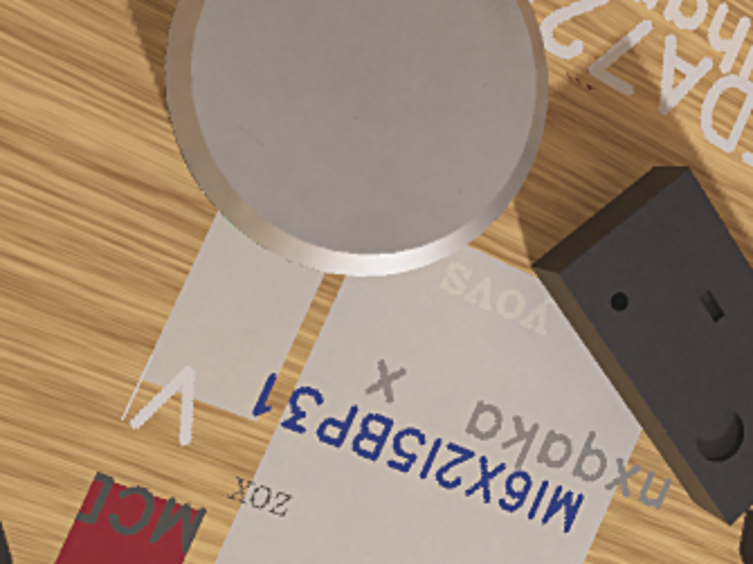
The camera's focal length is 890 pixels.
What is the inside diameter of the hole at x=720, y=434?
1.8 cm
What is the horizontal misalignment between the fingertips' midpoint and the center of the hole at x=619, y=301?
10.2 cm
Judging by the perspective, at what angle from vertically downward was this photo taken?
13°
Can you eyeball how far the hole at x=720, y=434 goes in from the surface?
0.3 cm
